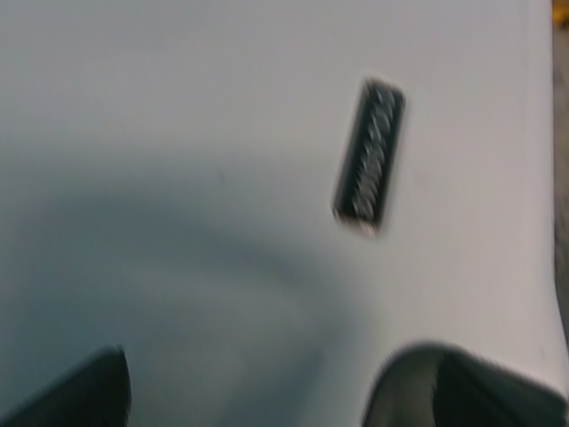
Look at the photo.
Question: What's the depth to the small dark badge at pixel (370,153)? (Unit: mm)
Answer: 140 mm

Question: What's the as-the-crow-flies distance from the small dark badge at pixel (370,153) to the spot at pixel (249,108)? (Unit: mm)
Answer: 39 mm

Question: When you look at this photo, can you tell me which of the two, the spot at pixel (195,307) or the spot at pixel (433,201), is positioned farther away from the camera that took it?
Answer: the spot at pixel (433,201)

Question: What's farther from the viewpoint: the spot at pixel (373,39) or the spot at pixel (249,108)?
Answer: the spot at pixel (373,39)

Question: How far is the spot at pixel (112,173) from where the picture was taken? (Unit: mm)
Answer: 116 mm

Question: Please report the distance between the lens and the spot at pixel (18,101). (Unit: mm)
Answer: 116 mm

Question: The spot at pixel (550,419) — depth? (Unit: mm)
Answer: 65 mm

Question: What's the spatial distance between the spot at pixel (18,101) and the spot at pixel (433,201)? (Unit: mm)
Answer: 119 mm

